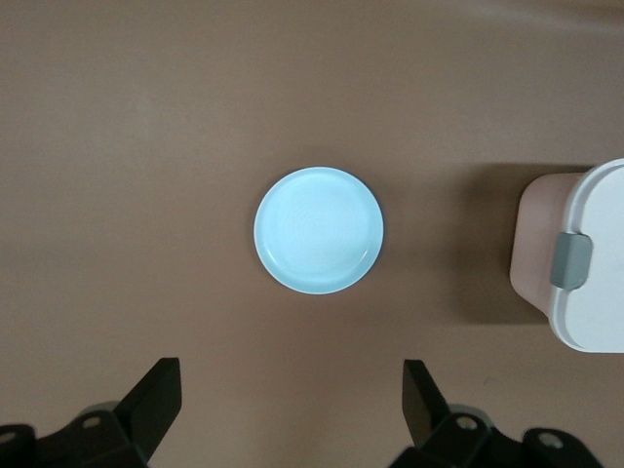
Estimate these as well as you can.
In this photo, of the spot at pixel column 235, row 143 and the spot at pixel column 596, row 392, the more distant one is the spot at pixel column 596, row 392.
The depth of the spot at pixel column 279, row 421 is 0.622 meters.
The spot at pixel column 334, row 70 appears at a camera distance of 0.520 meters.
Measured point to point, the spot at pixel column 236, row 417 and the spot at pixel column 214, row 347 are 0.129 meters apart.
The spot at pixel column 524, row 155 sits 0.563 meters from the camera.
